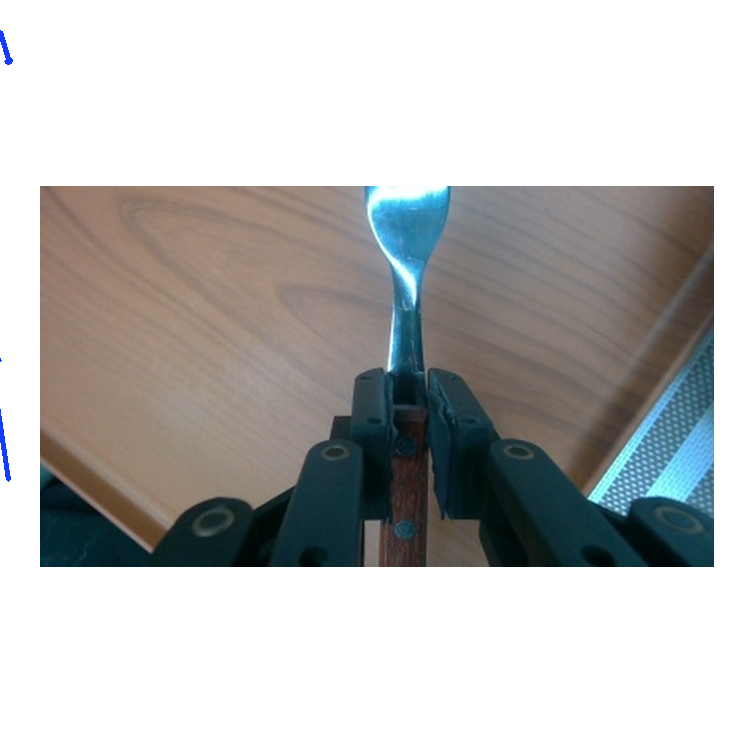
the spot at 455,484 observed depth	3.0 inches
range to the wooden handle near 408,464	3.5 inches
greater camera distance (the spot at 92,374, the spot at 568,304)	The spot at 92,374
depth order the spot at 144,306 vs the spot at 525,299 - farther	The spot at 144,306
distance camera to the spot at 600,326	5.1 inches
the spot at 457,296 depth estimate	5.6 inches
